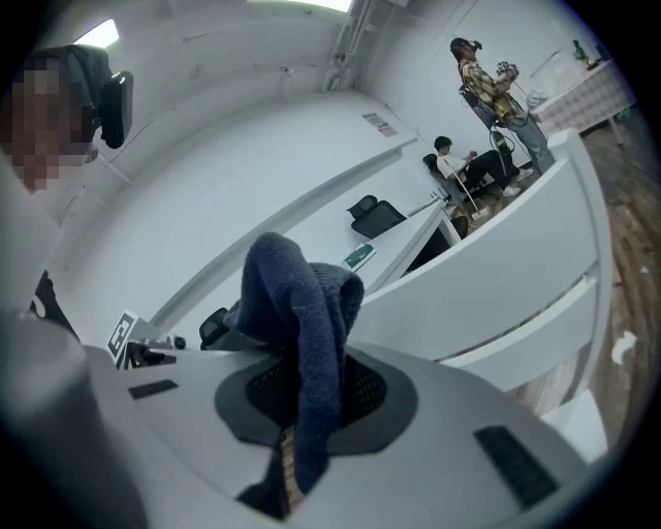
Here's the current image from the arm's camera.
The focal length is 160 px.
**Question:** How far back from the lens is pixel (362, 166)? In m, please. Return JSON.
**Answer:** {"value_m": 1.71}

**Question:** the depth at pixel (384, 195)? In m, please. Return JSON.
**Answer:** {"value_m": 1.72}

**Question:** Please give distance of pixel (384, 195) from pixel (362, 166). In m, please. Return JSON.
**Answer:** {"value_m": 0.45}

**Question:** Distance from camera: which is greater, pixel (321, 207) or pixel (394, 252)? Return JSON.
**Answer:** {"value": "pixel (321, 207)"}

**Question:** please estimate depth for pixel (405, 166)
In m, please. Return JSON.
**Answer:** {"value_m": 1.91}

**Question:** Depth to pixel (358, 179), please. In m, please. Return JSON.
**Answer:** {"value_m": 1.67}

